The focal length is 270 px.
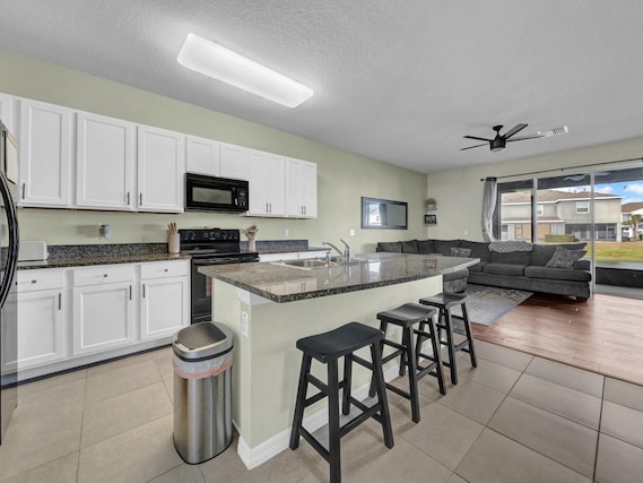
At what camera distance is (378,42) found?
2.19 m

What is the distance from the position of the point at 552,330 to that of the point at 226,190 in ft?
13.6

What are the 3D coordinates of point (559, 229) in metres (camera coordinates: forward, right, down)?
(5.39, 4.80, -0.25)

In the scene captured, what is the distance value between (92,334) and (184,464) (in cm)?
156

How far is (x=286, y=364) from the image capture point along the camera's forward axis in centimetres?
147

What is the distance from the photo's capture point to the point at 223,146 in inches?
131

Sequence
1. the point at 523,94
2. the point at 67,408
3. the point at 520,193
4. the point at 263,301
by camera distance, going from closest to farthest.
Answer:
the point at 263,301 < the point at 67,408 < the point at 523,94 < the point at 520,193

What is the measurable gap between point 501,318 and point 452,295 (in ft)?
6.04

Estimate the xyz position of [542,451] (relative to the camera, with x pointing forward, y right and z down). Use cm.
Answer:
(141, 117, 111)

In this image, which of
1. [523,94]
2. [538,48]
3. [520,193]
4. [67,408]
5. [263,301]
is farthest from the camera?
[520,193]

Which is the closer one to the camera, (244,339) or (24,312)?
(244,339)

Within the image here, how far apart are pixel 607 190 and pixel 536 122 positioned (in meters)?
2.55

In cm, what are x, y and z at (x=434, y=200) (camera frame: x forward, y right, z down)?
(701, 295, -106)

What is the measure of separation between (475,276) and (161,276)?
5.47m

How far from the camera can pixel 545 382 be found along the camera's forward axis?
2.04 meters

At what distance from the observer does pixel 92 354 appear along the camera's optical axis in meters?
2.32

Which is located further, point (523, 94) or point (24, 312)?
point (523, 94)

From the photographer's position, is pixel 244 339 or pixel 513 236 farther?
pixel 513 236

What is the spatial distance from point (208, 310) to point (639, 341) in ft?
14.8

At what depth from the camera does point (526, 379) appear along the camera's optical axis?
2095 millimetres

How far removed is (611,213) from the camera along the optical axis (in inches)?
189

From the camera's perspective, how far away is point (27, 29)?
6.93 feet

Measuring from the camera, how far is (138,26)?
80.8 inches
